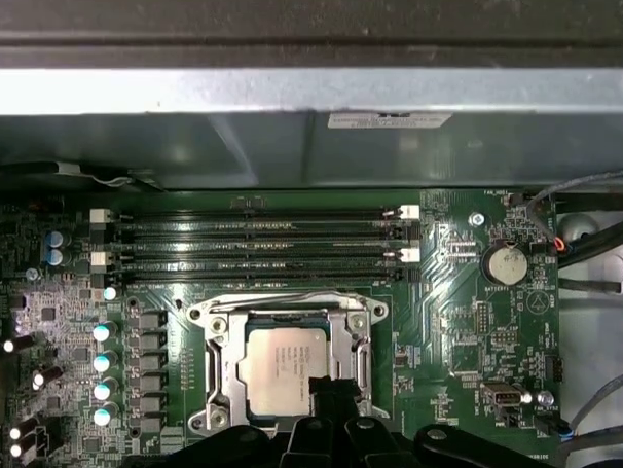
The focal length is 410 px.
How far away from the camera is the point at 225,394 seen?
200 millimetres

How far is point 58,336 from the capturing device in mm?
204

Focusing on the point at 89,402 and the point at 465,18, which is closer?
the point at 465,18

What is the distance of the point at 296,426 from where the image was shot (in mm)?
108

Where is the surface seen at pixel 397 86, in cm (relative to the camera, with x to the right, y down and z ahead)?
(1.3, -2.2, 6.2)

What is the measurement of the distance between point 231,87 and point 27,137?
0.337ft

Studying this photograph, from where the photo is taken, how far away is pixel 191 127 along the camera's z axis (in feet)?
0.38

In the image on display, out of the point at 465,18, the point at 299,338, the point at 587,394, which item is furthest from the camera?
the point at 587,394

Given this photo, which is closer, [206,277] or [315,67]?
[315,67]

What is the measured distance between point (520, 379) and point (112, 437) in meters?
0.21

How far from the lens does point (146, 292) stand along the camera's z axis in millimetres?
206

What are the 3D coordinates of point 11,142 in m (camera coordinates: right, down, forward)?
(-0.099, -0.030, 0.132)

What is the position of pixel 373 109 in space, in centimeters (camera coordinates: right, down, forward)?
(0.9, -1.9, 6.2)

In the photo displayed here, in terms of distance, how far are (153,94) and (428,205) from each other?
174 mm

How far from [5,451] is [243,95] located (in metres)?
0.24

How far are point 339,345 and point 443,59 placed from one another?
162 millimetres

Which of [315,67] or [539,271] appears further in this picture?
[539,271]

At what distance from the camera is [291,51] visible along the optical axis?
0.06 metres

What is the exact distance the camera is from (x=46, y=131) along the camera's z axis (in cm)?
12.2

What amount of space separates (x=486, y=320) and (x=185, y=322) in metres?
0.16

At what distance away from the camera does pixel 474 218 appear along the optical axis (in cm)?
21.2

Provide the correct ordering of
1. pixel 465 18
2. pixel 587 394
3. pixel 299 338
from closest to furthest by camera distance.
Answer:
pixel 465 18
pixel 299 338
pixel 587 394

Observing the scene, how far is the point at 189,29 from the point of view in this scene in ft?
0.20
